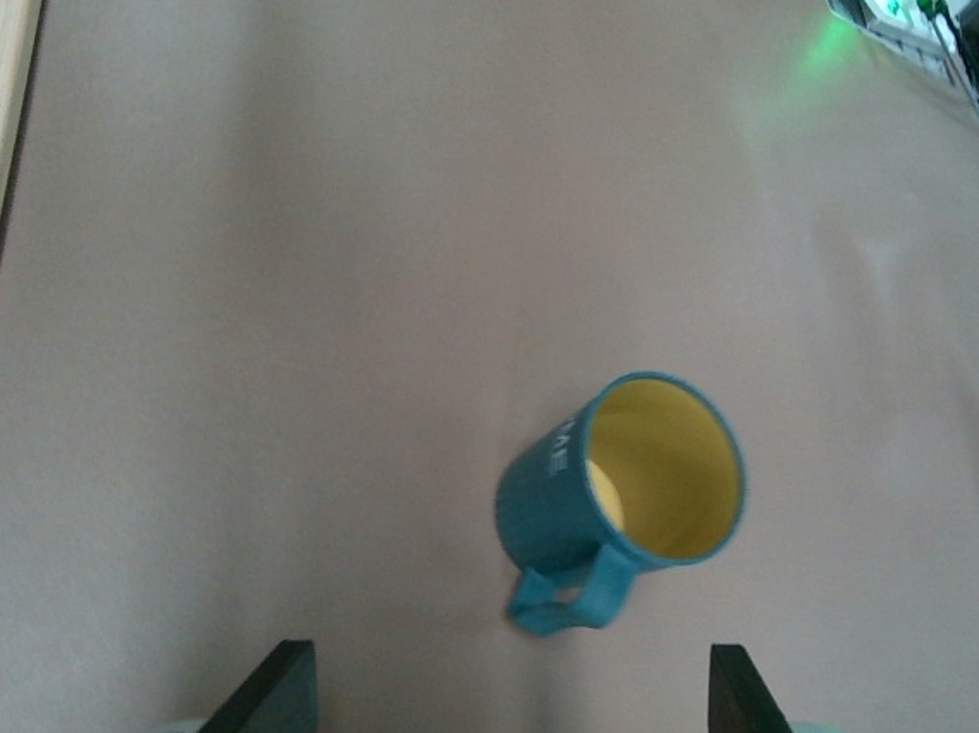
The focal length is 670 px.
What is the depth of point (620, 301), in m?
0.365
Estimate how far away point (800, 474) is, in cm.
39.0
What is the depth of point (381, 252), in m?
0.299
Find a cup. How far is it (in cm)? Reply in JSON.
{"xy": [666, 484], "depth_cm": 29.1}
